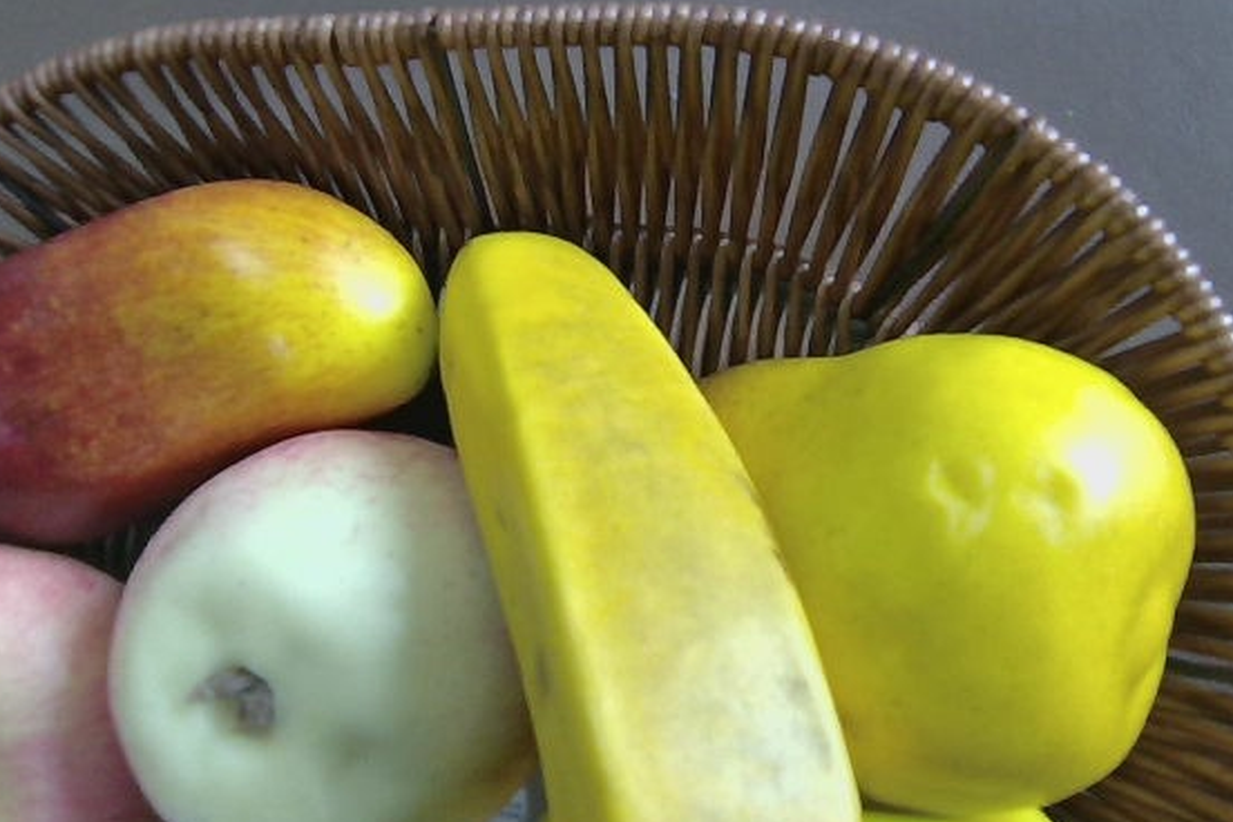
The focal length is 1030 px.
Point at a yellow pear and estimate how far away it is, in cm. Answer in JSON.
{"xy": [943, 557], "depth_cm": 14.2}
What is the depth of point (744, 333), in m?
0.217
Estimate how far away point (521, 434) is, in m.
0.145
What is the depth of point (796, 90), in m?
0.184
